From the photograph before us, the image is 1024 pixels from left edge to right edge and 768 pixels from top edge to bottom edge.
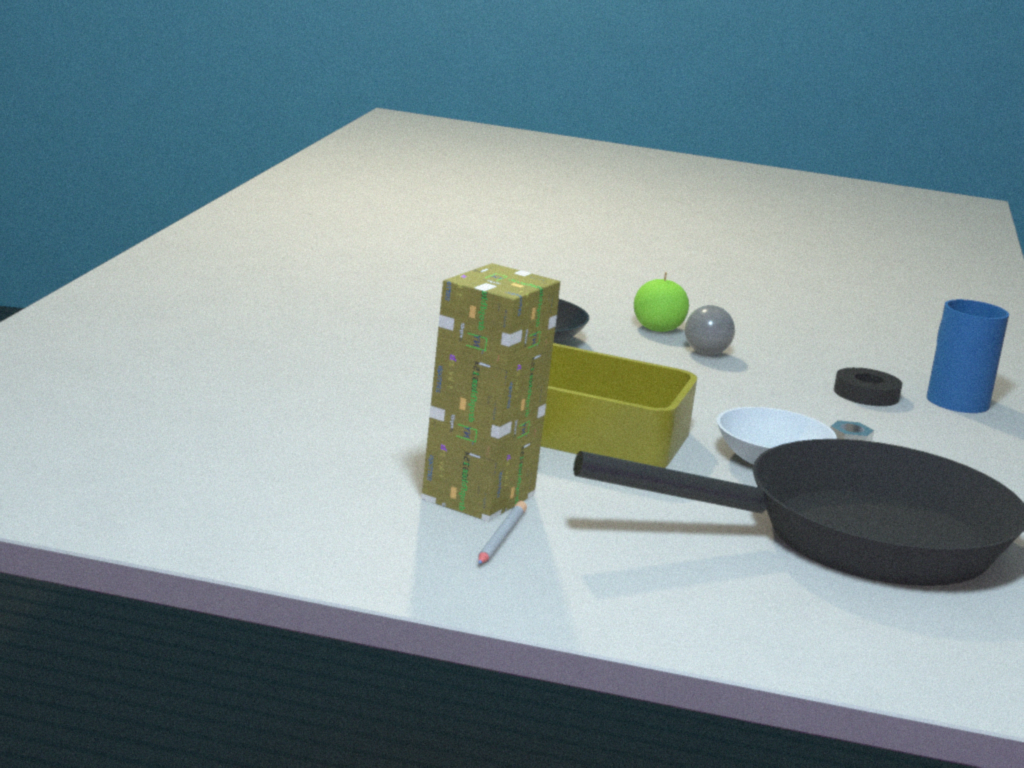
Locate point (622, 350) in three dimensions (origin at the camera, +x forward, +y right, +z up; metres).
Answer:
(1.971, 0.124, 0.038)

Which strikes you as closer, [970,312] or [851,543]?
[851,543]

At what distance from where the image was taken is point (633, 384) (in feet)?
5.754

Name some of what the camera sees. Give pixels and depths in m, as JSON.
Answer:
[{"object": "pen", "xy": [502, 532], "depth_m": 1.445}, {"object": "ball", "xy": [710, 330], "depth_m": 1.955}]

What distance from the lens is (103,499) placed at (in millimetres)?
1443

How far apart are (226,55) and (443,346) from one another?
8.697 ft

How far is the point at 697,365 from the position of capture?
1.949m

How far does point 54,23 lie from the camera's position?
3.922 m

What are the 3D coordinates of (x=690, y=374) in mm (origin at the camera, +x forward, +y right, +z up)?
(1728, 176, 9)

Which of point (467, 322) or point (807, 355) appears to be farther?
point (807, 355)

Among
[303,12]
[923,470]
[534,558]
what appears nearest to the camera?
[534,558]

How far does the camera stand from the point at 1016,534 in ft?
4.812

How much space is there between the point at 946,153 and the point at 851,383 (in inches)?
91.14

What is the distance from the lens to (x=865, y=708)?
49.23 inches

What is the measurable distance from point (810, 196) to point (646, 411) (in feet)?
4.328

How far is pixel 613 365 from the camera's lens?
175.5cm

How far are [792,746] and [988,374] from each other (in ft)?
3.005

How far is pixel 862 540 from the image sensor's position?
142.8 centimetres
